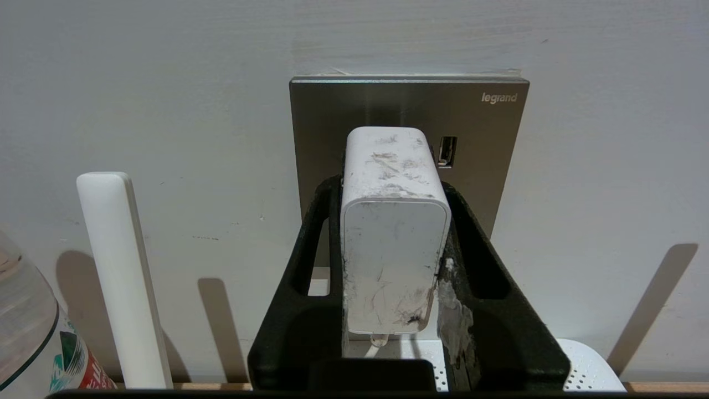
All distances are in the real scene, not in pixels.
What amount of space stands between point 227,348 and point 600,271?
21.1cm

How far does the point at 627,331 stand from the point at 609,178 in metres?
0.111

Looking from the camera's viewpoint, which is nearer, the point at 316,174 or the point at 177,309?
the point at 316,174

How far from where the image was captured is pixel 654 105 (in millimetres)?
139

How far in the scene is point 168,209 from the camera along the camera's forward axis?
164 mm

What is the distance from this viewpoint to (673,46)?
128 millimetres

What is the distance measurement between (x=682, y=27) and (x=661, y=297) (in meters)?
0.142

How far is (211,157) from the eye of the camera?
15.0 centimetres

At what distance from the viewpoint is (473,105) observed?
0.129 metres

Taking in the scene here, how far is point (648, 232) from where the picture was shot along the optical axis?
17.1 cm

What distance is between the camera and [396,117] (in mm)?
131

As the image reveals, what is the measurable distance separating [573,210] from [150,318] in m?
0.175

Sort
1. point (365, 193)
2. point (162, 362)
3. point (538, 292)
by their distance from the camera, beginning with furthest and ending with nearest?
point (538, 292) → point (162, 362) → point (365, 193)

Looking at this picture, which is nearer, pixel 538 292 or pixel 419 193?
pixel 419 193

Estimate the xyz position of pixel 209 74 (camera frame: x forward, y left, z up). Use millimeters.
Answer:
(133, 54, 48)

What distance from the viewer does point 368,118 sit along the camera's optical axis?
131 millimetres

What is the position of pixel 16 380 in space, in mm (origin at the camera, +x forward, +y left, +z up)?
(109, 103, -53)

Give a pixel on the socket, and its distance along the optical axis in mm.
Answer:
(488, 139), 136 mm
